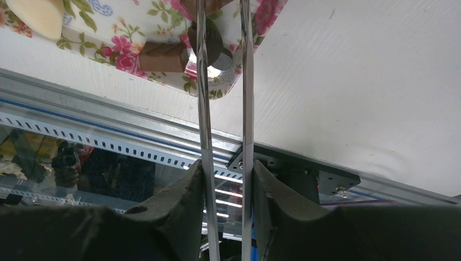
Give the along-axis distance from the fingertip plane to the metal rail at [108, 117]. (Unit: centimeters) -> about 11.9 centimeters
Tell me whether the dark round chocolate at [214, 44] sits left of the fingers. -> yes
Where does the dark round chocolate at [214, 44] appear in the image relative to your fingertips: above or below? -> above
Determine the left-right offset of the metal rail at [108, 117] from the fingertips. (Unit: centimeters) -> left: 15.1 centimeters
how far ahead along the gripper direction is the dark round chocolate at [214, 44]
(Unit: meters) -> about 0.072 meters
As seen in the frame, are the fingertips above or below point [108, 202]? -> above
